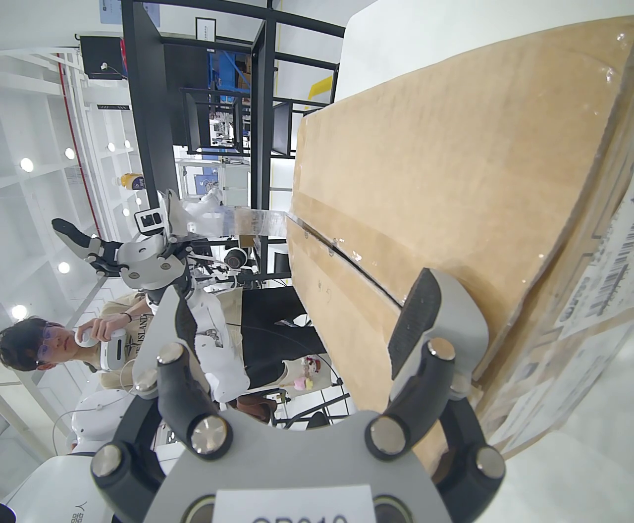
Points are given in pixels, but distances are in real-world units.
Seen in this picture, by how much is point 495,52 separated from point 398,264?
3.80 inches

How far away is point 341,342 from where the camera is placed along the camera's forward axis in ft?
0.700

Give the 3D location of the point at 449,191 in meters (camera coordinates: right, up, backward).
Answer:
(0.059, 0.030, -0.099)

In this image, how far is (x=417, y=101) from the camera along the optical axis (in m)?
0.112

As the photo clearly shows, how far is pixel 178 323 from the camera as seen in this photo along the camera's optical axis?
0.296ft

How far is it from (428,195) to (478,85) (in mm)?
45

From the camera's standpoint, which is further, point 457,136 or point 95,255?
point 95,255

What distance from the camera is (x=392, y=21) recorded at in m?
0.348

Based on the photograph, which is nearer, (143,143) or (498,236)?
(498,236)

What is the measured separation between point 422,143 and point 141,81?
787 mm

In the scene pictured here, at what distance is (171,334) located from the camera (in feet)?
0.282

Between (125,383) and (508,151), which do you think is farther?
(125,383)

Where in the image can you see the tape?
(257, 222)

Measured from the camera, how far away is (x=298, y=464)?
5.2 cm

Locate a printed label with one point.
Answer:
(595, 297)

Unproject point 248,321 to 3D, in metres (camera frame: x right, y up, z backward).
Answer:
(-0.245, -0.232, -0.959)

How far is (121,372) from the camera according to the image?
0.856 meters

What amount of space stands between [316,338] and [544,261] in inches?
39.51

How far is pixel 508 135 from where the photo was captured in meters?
0.074
